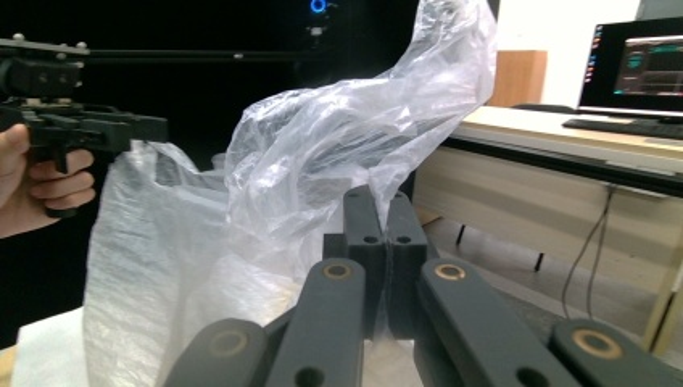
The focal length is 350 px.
**Along the viewing direction, how far away is the spot at (216, 68)? Answer in a sentence.**
The spot at (216, 68) sits 114 centimetres from the camera.

**Along the viewing direction, how far away is the spot at (643, 92)? Answer in a sentence.**
The spot at (643, 92) sits 135 centimetres from the camera.

**Along the viewing direction, how far away is the spot at (176, 28)? Answer in a sentence.**
The spot at (176, 28) sits 103 centimetres from the camera.

**Along the viewing direction, how far away is the spot at (426, 166)? Answer in a sentence.**
The spot at (426, 166) sits 182 centimetres from the camera.

**Along the viewing direction, how far away is the spot at (400, 320)? Answer in a sentence.**
The spot at (400, 320) sits 8 centimetres from the camera.

**Along the viewing direction, how far away is the spot at (508, 41)? Answer in a sentence.**
The spot at (508, 41) sits 439 centimetres from the camera.

**What is the distance between the camera and the spot at (300, 55)? Answer in a sentence.**
The spot at (300, 55) lies at roughly 130 centimetres from the camera.

